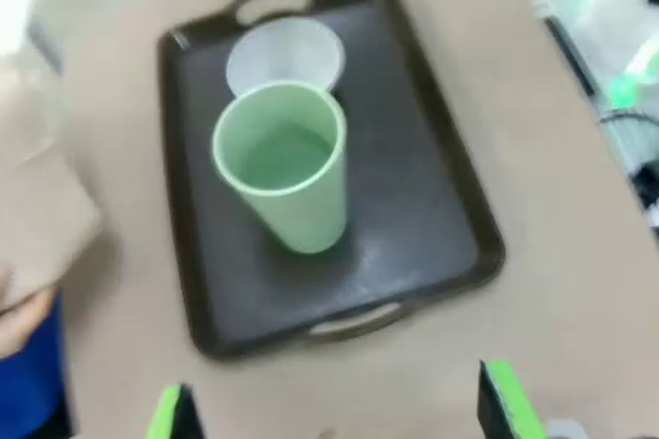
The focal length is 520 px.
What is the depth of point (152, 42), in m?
0.582
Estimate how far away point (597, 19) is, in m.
0.688
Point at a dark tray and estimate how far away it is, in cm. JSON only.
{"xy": [419, 241], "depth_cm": 47.7}
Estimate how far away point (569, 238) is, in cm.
47.9
